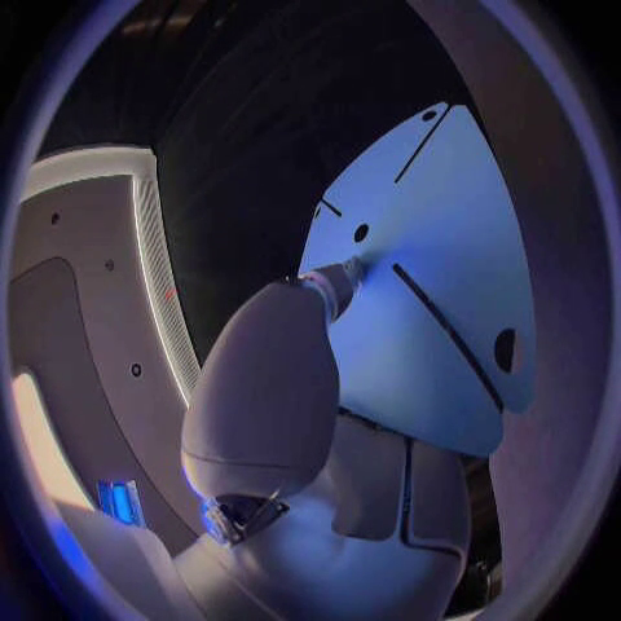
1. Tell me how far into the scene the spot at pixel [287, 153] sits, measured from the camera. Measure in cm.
around 49.3 cm
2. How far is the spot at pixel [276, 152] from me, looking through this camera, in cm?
around 50.5 cm
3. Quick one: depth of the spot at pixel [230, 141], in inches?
around 21.5 in
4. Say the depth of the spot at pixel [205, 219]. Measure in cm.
around 71.8 cm
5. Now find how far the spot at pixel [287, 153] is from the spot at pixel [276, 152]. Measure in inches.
around 1.9 in
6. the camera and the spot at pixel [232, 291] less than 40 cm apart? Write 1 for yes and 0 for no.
0
